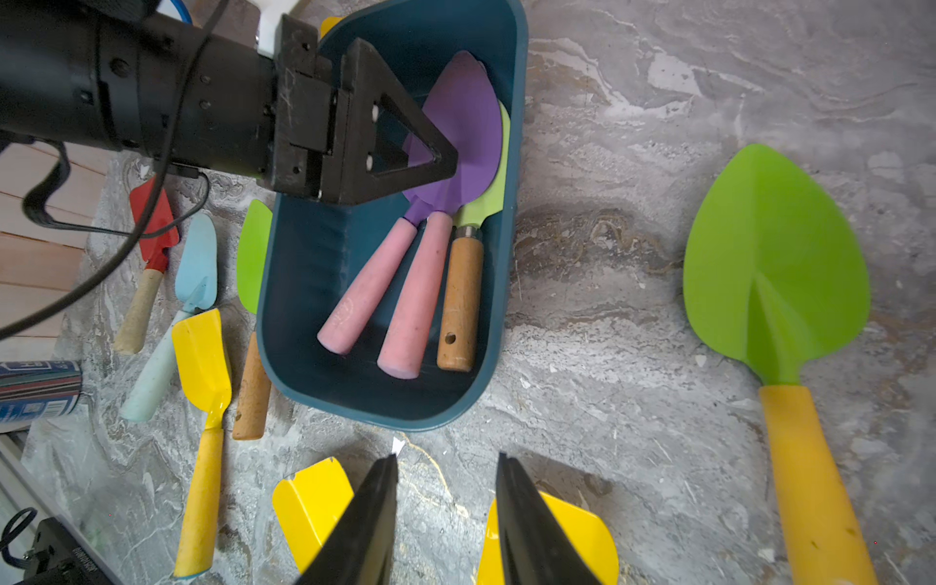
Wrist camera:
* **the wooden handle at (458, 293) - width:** 2.2 cm
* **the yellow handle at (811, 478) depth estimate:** 14.1 cm
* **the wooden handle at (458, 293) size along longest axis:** 8.0 cm
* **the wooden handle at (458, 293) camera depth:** 20.5 cm
